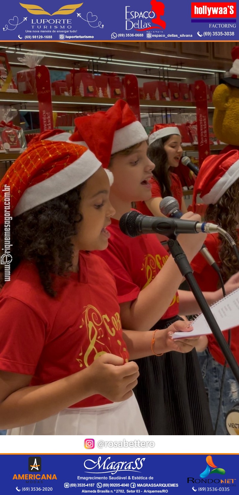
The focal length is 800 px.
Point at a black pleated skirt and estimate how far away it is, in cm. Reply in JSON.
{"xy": [173, 393], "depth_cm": 184.2}
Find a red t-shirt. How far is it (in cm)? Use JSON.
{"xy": [135, 264], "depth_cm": 174.3}
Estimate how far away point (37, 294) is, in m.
1.441
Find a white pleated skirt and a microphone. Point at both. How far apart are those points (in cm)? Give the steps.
White pleated skirt: pixel (90, 421), depth ~ 155.9 cm
Microphone: pixel (161, 225), depth ~ 143.2 cm
Gap in the image plane ~ 39.8 cm
Depth gap = 155.9 - 143.2 = 12.7 cm
Total distance = sqrt(gap in the image plane**2 + depth gap**2) = sqrt(39.8**2 + 12.7**2) = 41.8 cm
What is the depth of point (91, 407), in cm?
154.0
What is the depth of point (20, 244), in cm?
148.6
